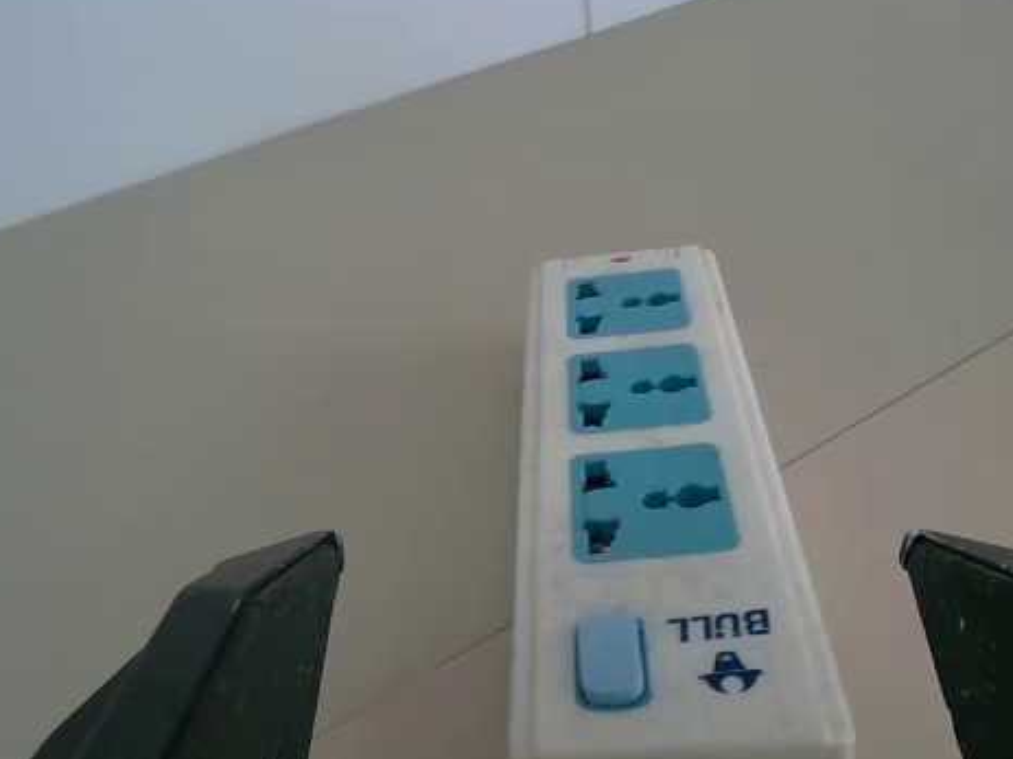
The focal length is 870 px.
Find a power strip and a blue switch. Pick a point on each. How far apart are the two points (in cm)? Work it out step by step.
Power strip: pixel (679, 703), depth ≈ 13.0 cm
Blue switch: pixel (611, 646), depth ≈ 13.6 cm
Offset in the image plane ≈ 1.2 cm
Depth offset = 13.6 − 13.0 = 0.6 cm
Total distance = √(offset in the image plane² + depth offset²) = √(1.2² + 0.6²) = 1.3 cm
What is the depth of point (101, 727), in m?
0.063
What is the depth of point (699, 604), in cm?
14.2
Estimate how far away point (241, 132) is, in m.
0.403
